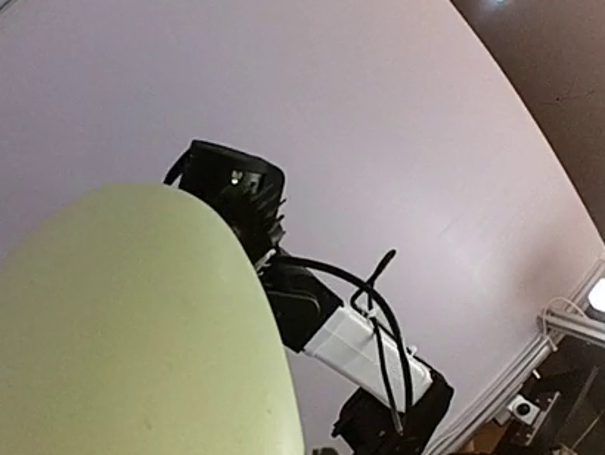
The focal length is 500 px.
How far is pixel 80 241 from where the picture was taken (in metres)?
0.10

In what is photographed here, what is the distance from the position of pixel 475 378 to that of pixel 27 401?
883mm

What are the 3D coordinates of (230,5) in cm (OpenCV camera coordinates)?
(-10.4, -32.7, 68.0)

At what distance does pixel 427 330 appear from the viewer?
79.9 centimetres

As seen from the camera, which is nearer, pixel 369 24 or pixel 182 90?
pixel 182 90

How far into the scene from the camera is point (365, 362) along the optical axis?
1.451 feet

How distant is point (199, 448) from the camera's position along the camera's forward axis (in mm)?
66

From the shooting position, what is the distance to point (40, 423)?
0.06 metres

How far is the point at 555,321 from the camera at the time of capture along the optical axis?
0.84 meters

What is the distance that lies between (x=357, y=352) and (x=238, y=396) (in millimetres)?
372

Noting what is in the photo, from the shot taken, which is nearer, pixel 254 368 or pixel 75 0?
pixel 254 368

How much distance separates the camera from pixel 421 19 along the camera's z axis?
0.75 m

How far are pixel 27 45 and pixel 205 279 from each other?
2.289ft

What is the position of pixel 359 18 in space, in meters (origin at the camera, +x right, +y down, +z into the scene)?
(0.090, -0.324, 0.727)

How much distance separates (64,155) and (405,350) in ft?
1.69

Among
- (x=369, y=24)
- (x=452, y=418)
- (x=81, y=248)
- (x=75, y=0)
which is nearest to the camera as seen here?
(x=81, y=248)

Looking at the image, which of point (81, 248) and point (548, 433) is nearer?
point (81, 248)

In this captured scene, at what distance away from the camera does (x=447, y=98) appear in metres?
0.77

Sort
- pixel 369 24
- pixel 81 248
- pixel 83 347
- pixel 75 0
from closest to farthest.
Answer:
pixel 83 347 < pixel 81 248 < pixel 75 0 < pixel 369 24

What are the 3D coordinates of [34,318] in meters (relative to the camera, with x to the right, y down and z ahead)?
(-0.046, 0.016, 0.077)

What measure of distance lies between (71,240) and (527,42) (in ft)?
8.15

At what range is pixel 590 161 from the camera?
2353mm

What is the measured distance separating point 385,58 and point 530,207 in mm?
371
